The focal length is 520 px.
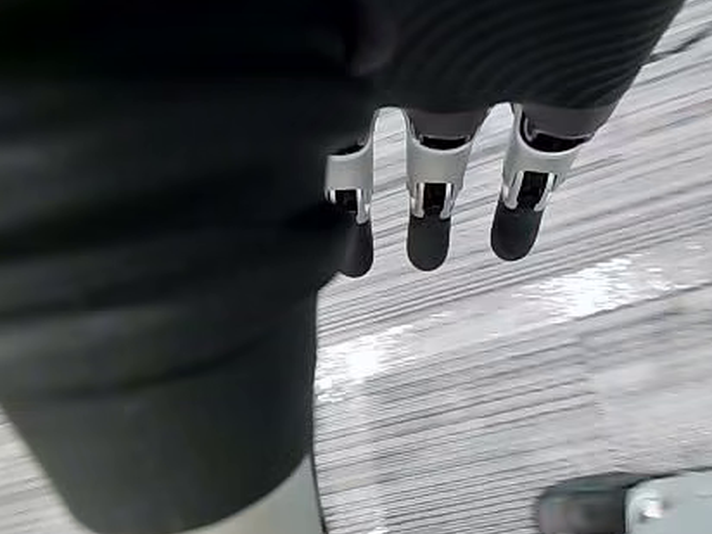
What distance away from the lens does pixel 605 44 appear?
0.079 meters

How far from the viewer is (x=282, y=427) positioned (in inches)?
2.47

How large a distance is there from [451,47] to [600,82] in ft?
0.113

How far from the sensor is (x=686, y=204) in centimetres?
52.8

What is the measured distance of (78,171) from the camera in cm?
4.4

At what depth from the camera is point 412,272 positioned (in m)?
0.601

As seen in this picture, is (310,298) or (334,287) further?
(334,287)

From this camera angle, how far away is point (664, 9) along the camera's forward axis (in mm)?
76

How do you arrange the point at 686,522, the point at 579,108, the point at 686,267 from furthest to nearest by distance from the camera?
the point at 686,267
the point at 686,522
the point at 579,108

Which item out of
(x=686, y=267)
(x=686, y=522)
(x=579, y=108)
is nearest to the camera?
(x=579, y=108)

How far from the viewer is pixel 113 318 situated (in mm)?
49

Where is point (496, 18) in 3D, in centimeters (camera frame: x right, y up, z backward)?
(1.9, 3.3, -7.1)

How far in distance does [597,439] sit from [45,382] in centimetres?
53.5

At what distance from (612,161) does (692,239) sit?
0.118 metres

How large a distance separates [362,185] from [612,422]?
0.452 m

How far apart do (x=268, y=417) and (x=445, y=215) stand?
13.3 cm

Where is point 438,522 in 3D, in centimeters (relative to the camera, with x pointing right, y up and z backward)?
(8.4, -26.1, -51.1)

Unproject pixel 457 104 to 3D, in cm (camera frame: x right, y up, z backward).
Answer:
(1.8, 2.8, -9.2)

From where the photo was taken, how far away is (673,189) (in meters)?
0.537

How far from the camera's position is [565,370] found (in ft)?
1.687

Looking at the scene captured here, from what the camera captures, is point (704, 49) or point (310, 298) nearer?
point (310, 298)

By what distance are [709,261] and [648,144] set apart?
14.4 cm

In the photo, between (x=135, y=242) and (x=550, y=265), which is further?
(x=550, y=265)
